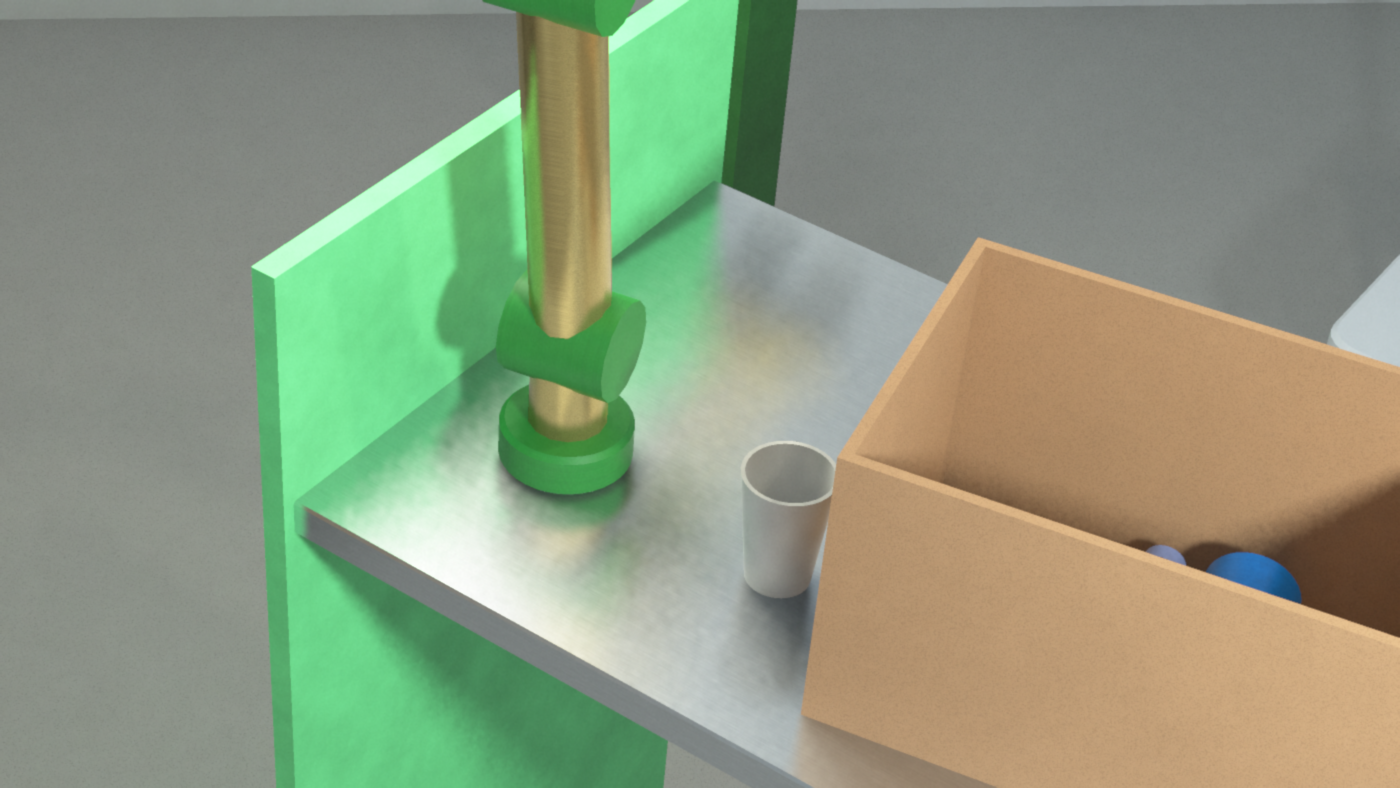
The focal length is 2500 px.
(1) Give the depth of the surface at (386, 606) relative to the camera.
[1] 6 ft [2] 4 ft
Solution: 1
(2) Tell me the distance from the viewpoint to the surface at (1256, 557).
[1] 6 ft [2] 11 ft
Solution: 1
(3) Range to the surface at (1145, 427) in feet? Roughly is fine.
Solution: 6 ft
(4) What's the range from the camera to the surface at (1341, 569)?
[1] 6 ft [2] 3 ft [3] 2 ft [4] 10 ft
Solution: 1
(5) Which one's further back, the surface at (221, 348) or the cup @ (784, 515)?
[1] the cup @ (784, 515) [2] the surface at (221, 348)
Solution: 2
